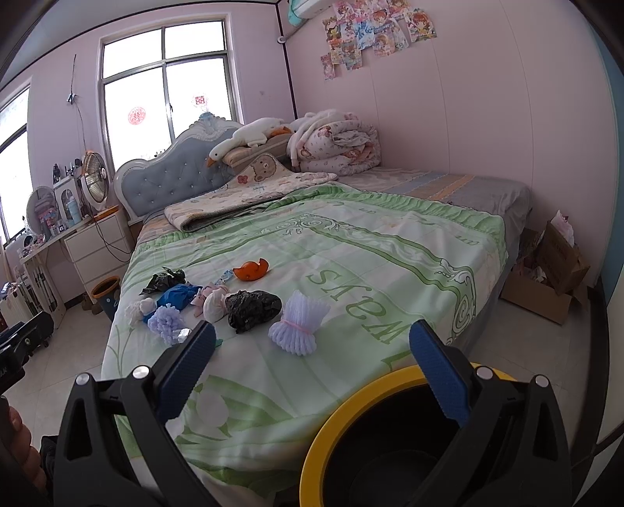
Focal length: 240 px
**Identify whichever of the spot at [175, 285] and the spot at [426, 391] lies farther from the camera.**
Probably the spot at [175, 285].

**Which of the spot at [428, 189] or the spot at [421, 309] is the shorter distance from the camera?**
I'd say the spot at [421, 309].

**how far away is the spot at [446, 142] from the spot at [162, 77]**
Roughly 273.4 cm.

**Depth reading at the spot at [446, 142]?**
Approximately 131.0 cm.

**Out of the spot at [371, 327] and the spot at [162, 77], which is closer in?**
The spot at [371, 327], it seems.

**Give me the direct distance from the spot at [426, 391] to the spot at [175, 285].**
I'd say 50.1 cm.

